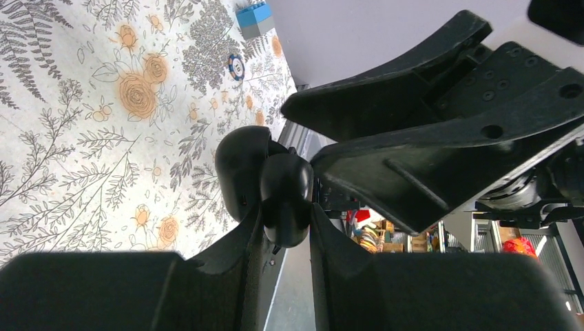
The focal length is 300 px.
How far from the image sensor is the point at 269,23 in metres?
0.494

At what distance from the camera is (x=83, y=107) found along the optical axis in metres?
0.242

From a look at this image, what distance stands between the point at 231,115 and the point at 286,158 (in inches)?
13.18

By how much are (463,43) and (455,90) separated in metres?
0.026

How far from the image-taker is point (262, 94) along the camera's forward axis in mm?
526

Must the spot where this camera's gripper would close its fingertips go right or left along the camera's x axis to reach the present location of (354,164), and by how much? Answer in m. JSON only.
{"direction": "right", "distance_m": 0.029}

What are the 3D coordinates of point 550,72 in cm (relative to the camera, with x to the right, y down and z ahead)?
(12.2, -4.6, 14.0)

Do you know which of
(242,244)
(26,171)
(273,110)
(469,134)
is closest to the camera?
(242,244)

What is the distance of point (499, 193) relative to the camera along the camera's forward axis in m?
0.194

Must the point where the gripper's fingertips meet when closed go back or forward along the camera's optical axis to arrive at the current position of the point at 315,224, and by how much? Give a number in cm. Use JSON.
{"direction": "back", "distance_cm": 3.6}

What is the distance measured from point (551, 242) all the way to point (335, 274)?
492.9 cm

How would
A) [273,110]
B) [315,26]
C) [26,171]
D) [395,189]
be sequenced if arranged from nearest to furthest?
[395,189] < [26,171] < [273,110] < [315,26]

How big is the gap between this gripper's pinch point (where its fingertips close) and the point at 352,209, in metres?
0.361

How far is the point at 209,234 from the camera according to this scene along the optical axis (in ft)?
1.242

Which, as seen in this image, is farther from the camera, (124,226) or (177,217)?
(177,217)

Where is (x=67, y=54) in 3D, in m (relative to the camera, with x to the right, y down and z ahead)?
(-0.179, -0.091, 0.232)

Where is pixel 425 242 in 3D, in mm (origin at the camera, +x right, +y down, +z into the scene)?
(1791, 995, 3982)

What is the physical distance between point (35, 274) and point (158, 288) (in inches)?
0.51

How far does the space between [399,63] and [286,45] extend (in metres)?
0.569

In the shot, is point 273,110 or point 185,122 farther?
point 273,110

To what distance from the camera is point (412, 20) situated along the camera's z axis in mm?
581

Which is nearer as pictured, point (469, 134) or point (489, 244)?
point (469, 134)

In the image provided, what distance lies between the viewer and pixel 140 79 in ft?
0.965

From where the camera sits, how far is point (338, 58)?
2.228ft

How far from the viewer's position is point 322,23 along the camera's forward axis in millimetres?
627

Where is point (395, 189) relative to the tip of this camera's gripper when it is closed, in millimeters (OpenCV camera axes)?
(54, -8, 0)

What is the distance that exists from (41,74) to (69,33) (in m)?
0.044
